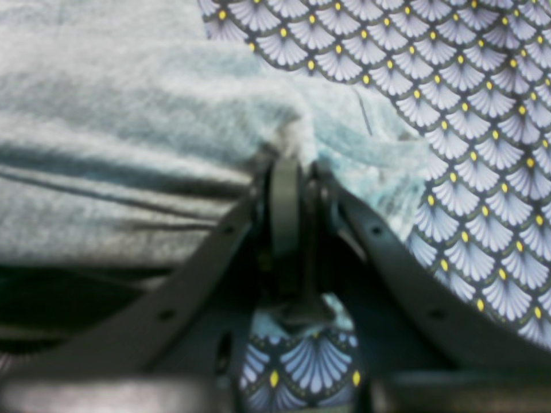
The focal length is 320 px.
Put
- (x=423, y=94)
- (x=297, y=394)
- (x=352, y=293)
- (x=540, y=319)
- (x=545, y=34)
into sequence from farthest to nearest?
(x=545, y=34) → (x=423, y=94) → (x=540, y=319) → (x=297, y=394) → (x=352, y=293)

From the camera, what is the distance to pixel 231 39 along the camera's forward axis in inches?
7.55

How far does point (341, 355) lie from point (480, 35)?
0.270 meters

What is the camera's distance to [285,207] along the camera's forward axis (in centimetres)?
9.5

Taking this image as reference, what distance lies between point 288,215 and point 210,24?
154mm

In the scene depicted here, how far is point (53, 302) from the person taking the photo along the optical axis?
0.122 meters

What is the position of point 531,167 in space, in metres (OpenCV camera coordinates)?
(0.183, -0.028, 0.208)

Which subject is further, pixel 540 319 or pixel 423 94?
pixel 423 94

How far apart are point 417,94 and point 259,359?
194 millimetres

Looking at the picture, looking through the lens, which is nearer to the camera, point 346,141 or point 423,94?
point 346,141

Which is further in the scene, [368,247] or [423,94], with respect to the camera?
[423,94]

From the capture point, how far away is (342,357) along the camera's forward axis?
14.5 centimetres

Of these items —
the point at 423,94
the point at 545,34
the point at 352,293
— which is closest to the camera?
the point at 352,293

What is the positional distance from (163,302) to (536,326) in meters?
0.209

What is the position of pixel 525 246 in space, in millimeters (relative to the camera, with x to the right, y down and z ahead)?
(159, 26, 186)

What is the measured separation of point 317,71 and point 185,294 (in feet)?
0.574

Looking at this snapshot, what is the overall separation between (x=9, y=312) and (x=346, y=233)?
0.401ft

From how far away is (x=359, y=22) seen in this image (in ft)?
0.727

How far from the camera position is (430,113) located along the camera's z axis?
0.208 metres

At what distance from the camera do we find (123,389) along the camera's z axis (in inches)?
1.57

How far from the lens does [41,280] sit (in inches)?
4.71

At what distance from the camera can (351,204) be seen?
0.093 meters

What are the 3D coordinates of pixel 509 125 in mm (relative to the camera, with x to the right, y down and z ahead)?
(174, -60, 217)
